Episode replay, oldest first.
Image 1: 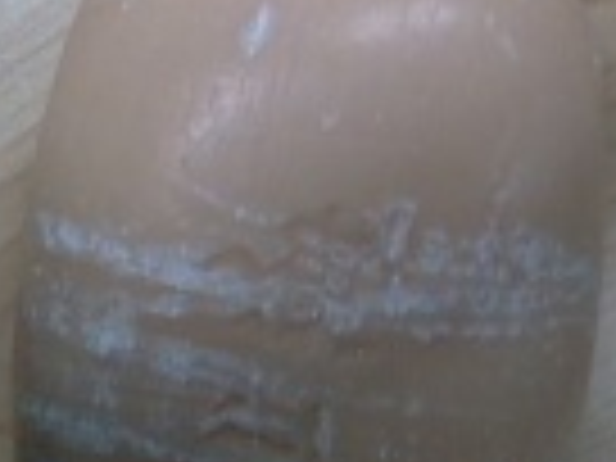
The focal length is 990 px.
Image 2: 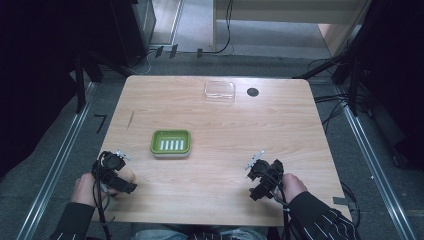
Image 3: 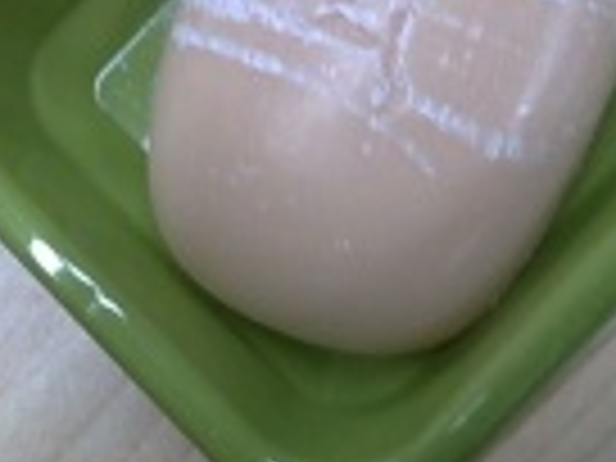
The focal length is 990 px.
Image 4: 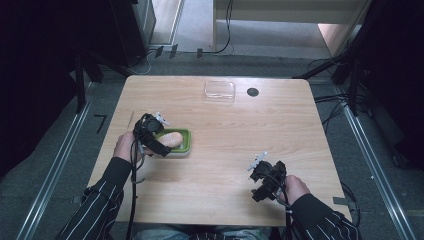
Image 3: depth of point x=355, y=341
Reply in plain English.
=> Its depth is about 13.2 cm.
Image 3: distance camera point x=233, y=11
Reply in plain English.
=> Depth: 12.4 cm.
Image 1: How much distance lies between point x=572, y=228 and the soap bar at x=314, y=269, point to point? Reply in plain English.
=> Looks like 2.1 cm.
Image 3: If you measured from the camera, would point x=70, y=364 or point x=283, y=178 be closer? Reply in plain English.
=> It's point x=283, y=178.
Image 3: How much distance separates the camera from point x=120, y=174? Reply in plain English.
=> About 14.9 cm.
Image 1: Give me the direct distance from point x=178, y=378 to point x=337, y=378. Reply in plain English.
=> They're about 1.3 cm apart.
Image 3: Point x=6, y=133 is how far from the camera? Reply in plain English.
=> Depth: 13.7 cm.
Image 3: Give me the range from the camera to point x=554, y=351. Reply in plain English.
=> That's 12.3 cm.
